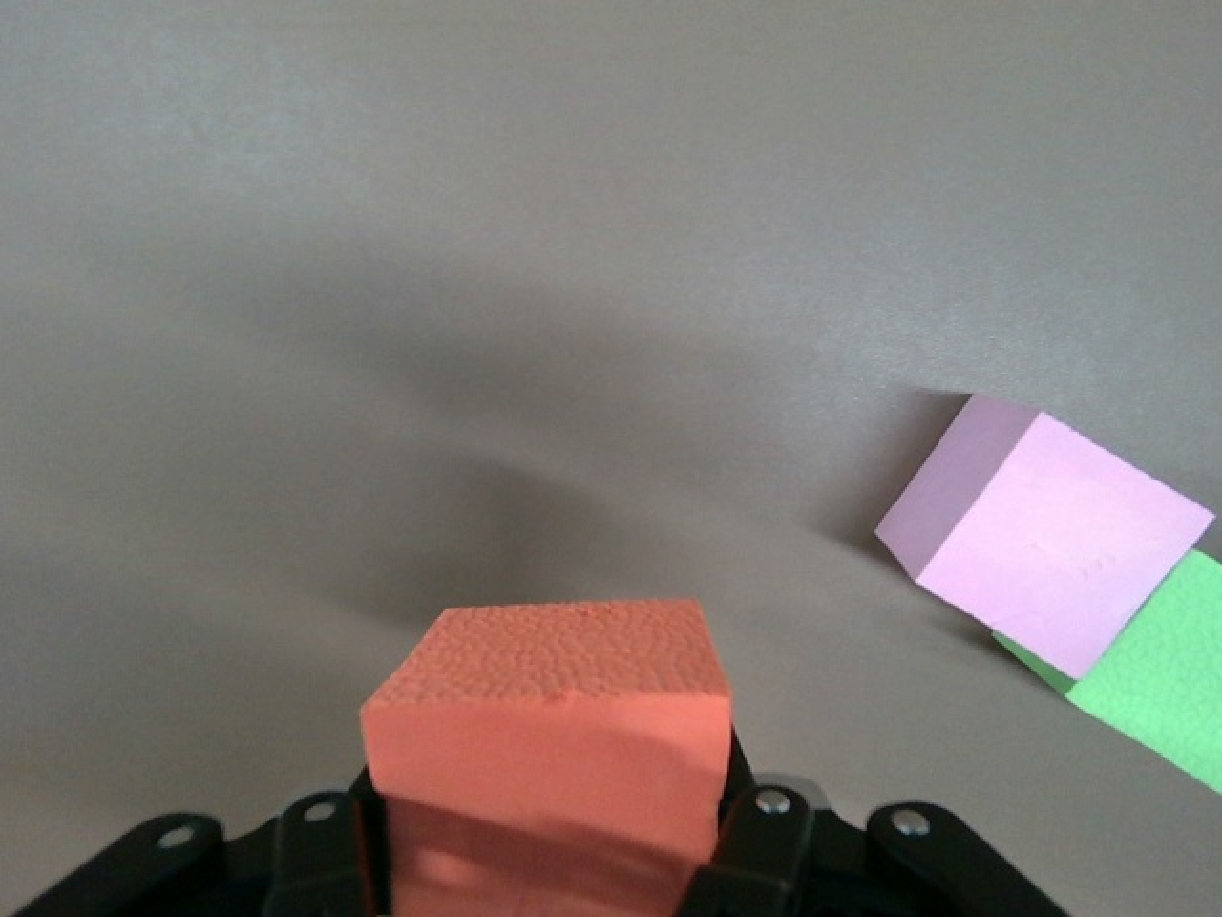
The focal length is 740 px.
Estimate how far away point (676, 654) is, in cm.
13.5
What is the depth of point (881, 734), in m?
0.291
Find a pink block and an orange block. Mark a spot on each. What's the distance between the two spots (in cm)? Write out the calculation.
Pink block: at (1020, 524), depth ≈ 21.4 cm
Orange block: at (548, 740), depth ≈ 11.4 cm
Offset across the image ≈ 13.1 cm
Depth offset = 21.4 − 11.4 = 10.0 cm
Straight-line distance = √(offset across the image² + depth offset²) = √(13.1² + 10.0²) = 16.5 cm
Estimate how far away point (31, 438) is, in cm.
31.6
